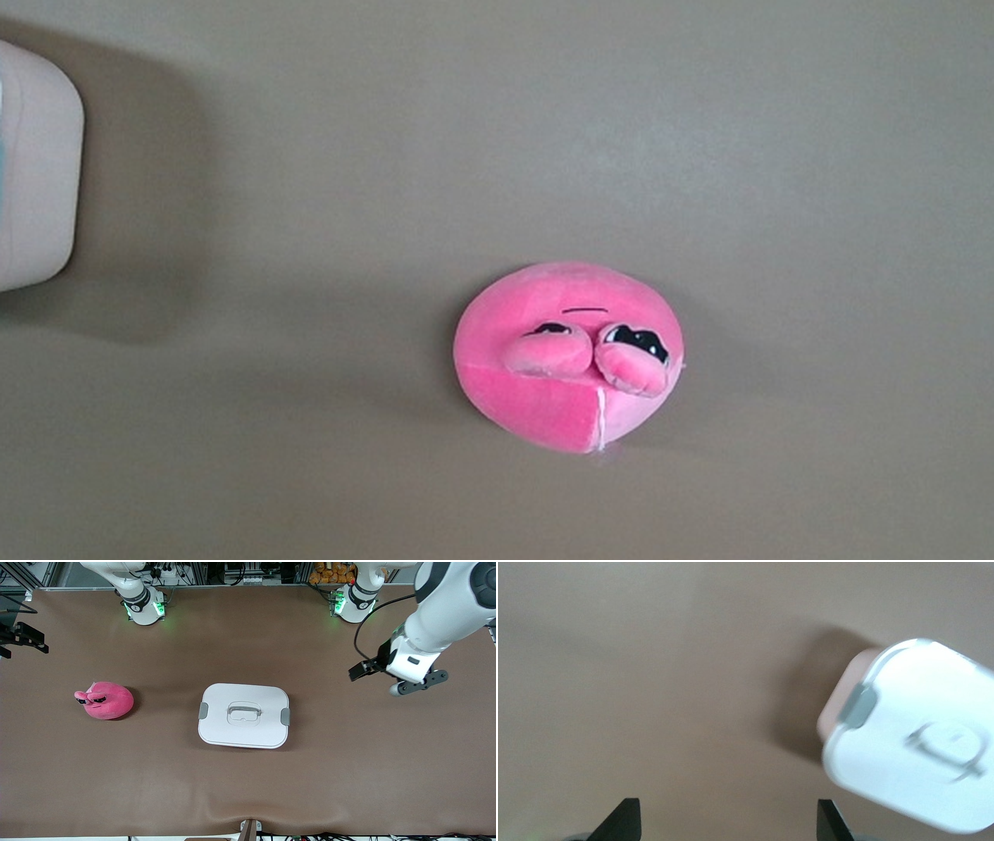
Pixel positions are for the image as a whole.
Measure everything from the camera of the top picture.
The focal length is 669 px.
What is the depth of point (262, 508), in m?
0.66
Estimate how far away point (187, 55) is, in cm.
57.2
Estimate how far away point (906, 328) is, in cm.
63.0
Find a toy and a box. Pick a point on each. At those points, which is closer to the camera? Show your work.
Toy: pixel (570, 378), depth ≈ 47.1 cm
Box: pixel (31, 190), depth ≈ 54.7 cm
Depths: 47.1 < 54.7
Answer: toy
